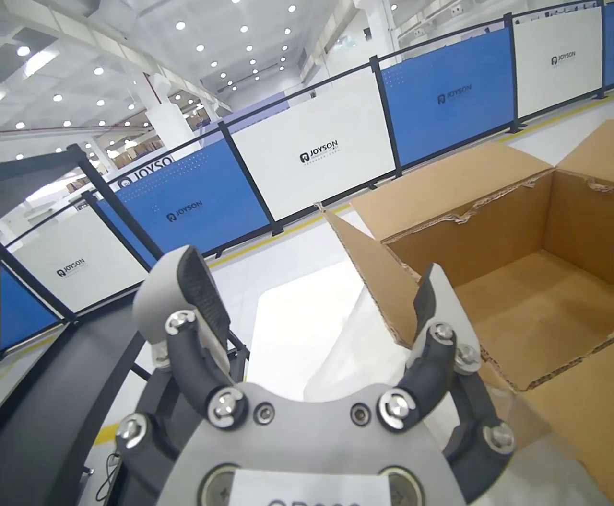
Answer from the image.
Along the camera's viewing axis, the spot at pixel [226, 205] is 7.7 feet out.
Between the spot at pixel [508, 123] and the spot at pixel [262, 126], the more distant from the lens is the spot at pixel [508, 123].
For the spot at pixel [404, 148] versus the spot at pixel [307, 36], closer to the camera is the spot at pixel [404, 148].
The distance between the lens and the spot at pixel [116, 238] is 7.3 feet.
